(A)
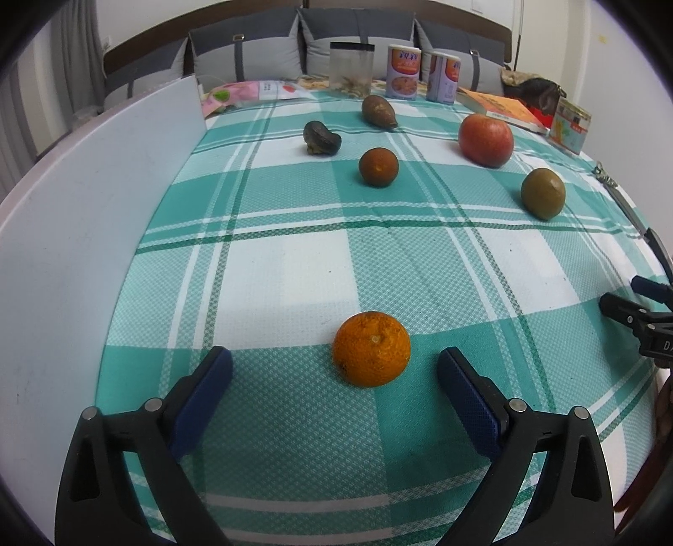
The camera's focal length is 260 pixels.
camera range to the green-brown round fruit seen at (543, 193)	16.6cm
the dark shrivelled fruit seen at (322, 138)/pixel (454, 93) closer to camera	the dark shrivelled fruit seen at (322, 138)
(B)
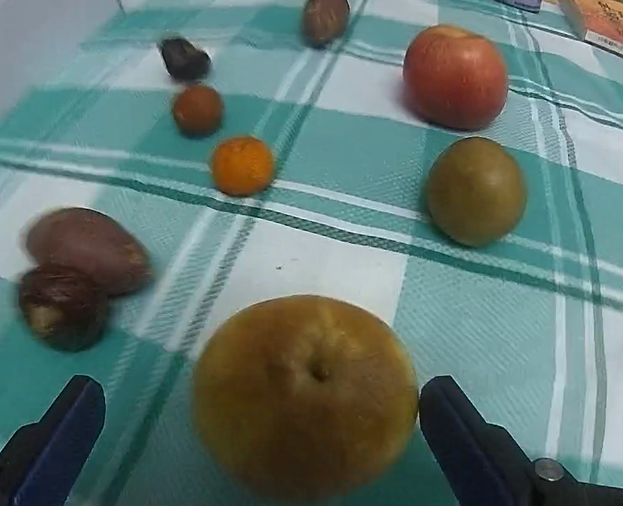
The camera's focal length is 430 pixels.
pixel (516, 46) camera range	32.9cm
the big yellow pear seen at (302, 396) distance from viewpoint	10.0cm
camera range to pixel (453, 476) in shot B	8.8cm
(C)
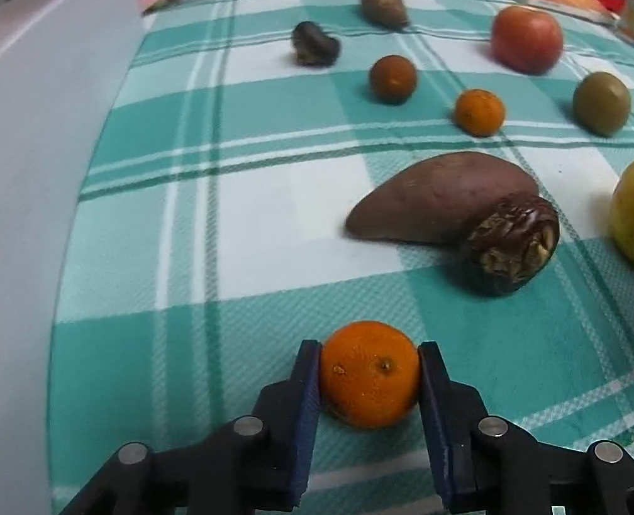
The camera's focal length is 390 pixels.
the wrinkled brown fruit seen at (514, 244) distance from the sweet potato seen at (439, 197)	3.5cm
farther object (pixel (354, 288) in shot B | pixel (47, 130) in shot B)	pixel (47, 130) in shot B
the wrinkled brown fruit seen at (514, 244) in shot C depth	12.7cm
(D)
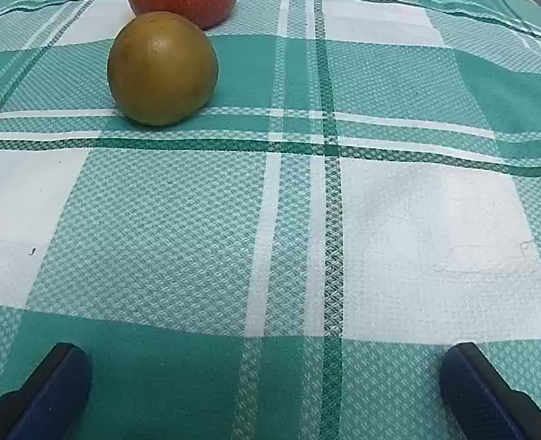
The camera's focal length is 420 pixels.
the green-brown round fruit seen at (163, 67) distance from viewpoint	14.9cm
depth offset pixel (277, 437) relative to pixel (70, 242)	-3.8cm
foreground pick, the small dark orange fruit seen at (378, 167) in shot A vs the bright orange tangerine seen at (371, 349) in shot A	the bright orange tangerine
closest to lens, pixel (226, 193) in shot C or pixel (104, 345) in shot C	pixel (104, 345) in shot C
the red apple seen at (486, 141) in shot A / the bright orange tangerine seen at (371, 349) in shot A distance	25.5cm
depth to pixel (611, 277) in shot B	17.7cm
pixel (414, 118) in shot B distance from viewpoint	25.0cm
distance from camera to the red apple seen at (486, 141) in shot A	21.2cm
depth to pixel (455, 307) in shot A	12.9cm
